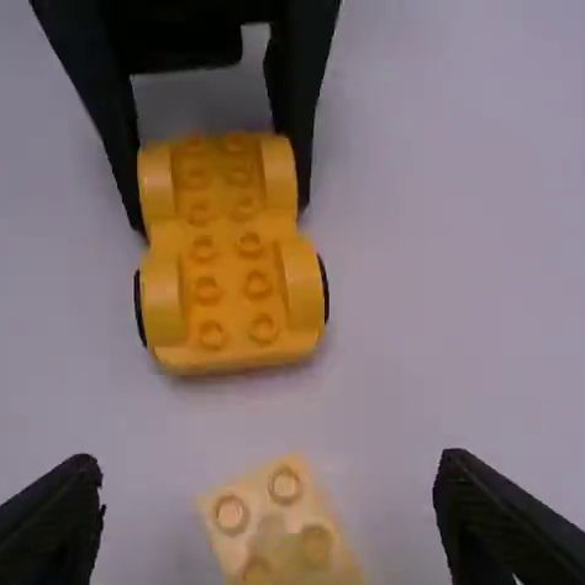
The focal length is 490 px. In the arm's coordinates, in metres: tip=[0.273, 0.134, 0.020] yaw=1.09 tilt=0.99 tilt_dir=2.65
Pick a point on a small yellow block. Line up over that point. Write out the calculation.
Small yellow block: pixel (274, 533)
Where the gripper would land: (269, 510)
Offset right in the picture ≈ 0.002 m
Offset up in the picture ≈ -0.006 m
Picture right, in the arm's axes = (cos(yaw), sin(yaw)) = (cos(1.09), sin(1.09)) = (0.462, 0.887)
Picture up, in the arm's axes = (-sin(yaw), cos(yaw)) = (-0.887, 0.462)
Move = offset right × picture right + offset up × picture up = 0.002 × (0.462, 0.887) + (-0.006) × (-0.887, 0.462) = (0.006, -0.001) m
Goal = tip + move = (0.273, 0.134) + (0.006, -0.001) = (0.279, 0.133) m
Distance to move = √(0.006² + (-0.001)²) = 0.006 m
Lined up before the move (within 0.02 m)? 0.006 < 0.02, so yes
